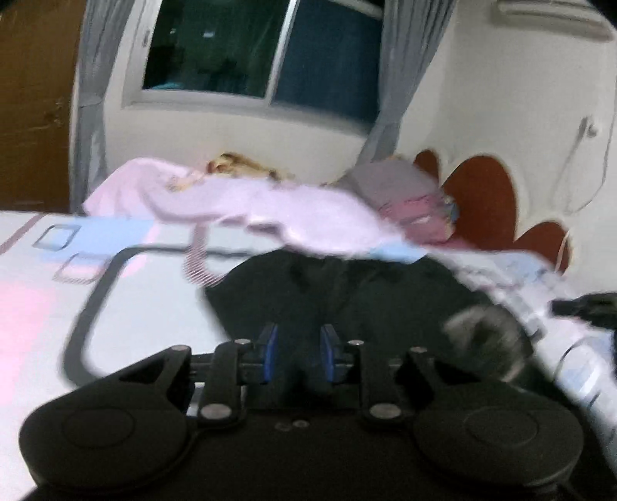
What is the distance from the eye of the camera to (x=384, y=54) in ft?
4.690

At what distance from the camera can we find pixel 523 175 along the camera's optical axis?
113.3cm

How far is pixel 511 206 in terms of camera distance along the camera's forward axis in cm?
117.6

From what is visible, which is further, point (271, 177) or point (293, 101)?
point (293, 101)

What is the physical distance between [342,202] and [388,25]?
56.95 inches

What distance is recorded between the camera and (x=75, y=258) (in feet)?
1.014

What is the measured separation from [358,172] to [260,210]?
118.2 cm

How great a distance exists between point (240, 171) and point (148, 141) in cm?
66.1

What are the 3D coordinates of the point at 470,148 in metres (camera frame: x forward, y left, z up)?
(1.462, -1.035, 0.681)

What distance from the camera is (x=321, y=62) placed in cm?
146.7

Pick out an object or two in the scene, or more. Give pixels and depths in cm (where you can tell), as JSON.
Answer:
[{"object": "patterned bed sheet", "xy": [135, 308], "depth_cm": 27.7}, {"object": "black jacket", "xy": [366, 293]}, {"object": "red-brown headboard", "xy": [482, 197], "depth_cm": 135.3}]

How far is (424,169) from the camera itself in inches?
70.26

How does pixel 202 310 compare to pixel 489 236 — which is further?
pixel 489 236

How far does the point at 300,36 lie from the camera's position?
1.345 metres

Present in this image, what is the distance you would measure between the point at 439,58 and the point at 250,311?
2.193 meters

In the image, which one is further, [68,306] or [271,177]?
[271,177]

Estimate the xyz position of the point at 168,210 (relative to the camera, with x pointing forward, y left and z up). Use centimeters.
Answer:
(68.8, 35.0, 12.6)

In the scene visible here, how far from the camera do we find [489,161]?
1292 mm
